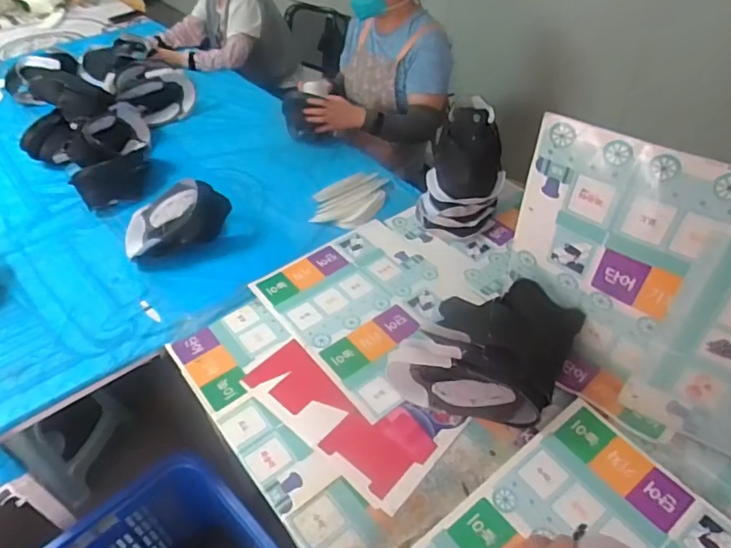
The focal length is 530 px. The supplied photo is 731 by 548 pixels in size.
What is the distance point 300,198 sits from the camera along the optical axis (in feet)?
4.99

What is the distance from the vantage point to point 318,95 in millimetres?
1627

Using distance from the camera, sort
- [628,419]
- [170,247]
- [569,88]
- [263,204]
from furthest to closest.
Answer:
[569,88] → [263,204] → [170,247] → [628,419]

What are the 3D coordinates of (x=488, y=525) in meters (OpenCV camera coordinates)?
(0.197, 0.404, 0.855)

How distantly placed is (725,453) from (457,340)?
50.7cm

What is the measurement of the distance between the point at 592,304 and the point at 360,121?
0.96 m

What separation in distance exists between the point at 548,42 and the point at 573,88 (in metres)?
0.20

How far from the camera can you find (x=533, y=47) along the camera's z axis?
2.05 metres

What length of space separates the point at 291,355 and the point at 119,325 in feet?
1.36

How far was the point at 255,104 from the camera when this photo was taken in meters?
1.98

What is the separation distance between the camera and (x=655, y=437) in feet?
3.13

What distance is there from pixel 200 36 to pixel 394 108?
119.2 centimetres

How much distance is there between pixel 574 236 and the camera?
35.45 inches

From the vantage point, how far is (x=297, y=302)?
1226mm

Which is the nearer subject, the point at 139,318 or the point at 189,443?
the point at 139,318

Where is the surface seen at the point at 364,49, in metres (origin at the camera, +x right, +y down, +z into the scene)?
(-0.004, -0.773, 1.835)

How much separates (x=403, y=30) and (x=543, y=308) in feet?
3.93

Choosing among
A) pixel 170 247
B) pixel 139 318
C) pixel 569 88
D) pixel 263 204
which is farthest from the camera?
pixel 569 88

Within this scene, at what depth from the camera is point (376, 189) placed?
1.51 m

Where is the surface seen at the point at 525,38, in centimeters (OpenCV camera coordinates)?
(61.9, -91.1, 205.5)

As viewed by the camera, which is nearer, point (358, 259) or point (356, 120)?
point (358, 259)

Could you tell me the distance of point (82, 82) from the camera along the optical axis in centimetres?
183.7
